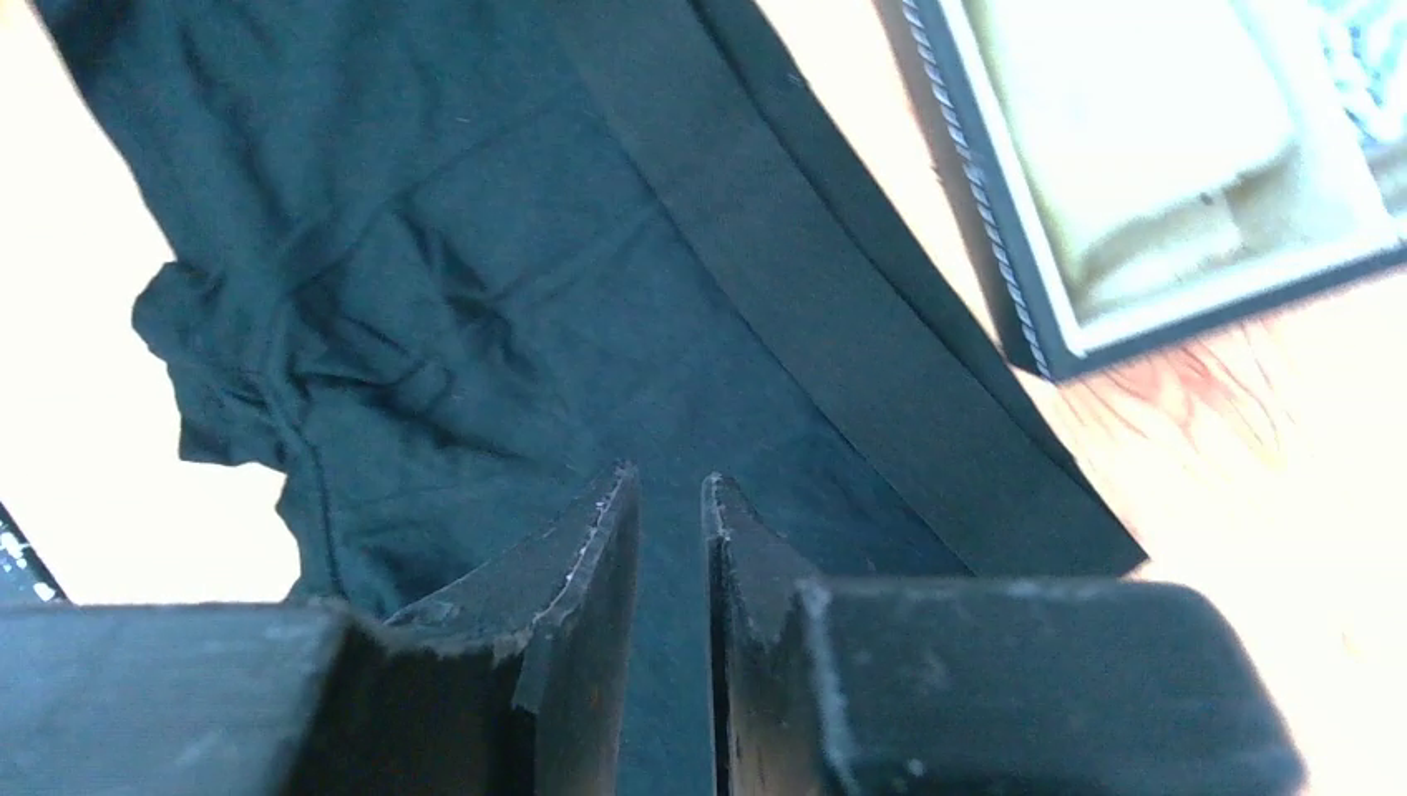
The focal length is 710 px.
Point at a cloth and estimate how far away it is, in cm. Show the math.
Location: (442, 324)
Opposite edges: (280, 500), (824, 116)
Size in the image = sqrt((824 - 280)^2 + (500 - 116)^2) = 666 px
True size: about 21.1 cm
Depth = focal length * true size / size in the image = 710 * 21.1 / 666 = 22.5 cm
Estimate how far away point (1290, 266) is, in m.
0.141
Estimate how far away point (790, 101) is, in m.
0.200
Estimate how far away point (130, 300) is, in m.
0.257
